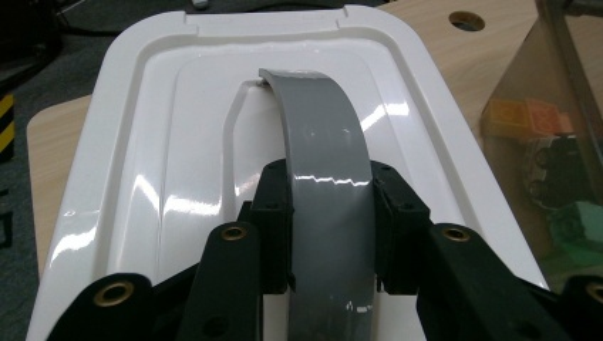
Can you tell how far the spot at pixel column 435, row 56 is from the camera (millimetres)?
About 389 mm.
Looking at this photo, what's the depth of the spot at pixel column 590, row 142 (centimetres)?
About 15.6 cm.
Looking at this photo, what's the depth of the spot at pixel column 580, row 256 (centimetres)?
About 17.1 cm.
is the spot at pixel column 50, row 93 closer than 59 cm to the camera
No.
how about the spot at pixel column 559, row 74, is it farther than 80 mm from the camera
Yes.
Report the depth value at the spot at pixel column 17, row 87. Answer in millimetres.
About 1205 mm.
